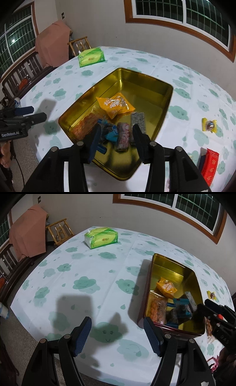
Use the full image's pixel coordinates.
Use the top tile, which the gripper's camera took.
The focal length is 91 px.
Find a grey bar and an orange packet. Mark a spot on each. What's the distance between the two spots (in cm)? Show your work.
Grey bar: pixel (138, 120), depth ≈ 16.2 cm
Orange packet: pixel (116, 105), depth ≈ 20.7 cm
Offset across the image ≈ 4.8 cm
Depth offset = 20.7 - 16.2 = 4.5 cm
Straight-line distance = √(offset across the image² + depth offset²) = √(4.8² + 4.5²) = 6.6 cm
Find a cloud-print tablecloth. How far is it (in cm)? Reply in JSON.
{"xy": [192, 91], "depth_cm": 24.5}
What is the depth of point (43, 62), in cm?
153.8
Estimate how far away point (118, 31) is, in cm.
104.1
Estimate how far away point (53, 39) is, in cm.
121.6
